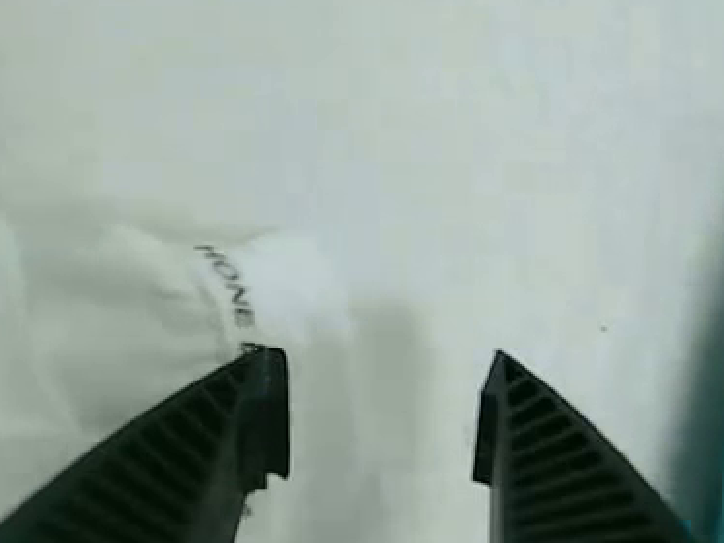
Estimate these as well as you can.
> What's nearer the camera in this picture, the spot at pixel (168, 431) or the spot at pixel (701, 501)?
The spot at pixel (168, 431) is closer to the camera.
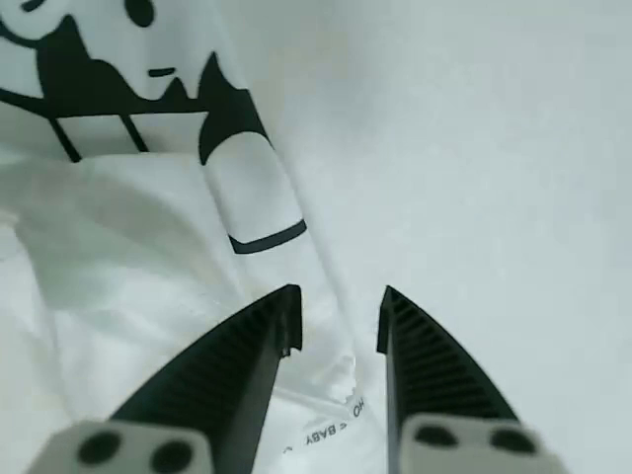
> What's nearer the camera in this picture, the spot at pixel (605, 237) or the spot at pixel (425, 167)?
The spot at pixel (425, 167) is closer to the camera.
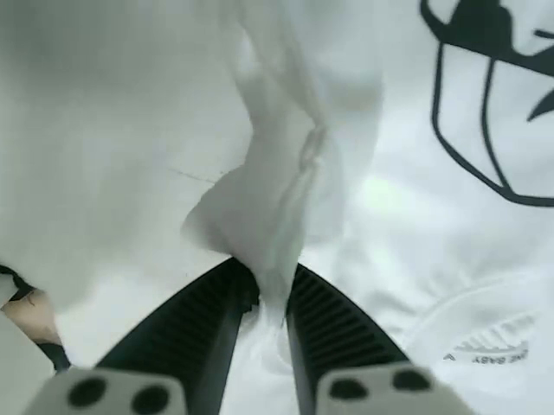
> What's nearer the camera in this picture, the spot at pixel (74, 394) or the spot at pixel (72, 325)?
The spot at pixel (74, 394) is closer to the camera.
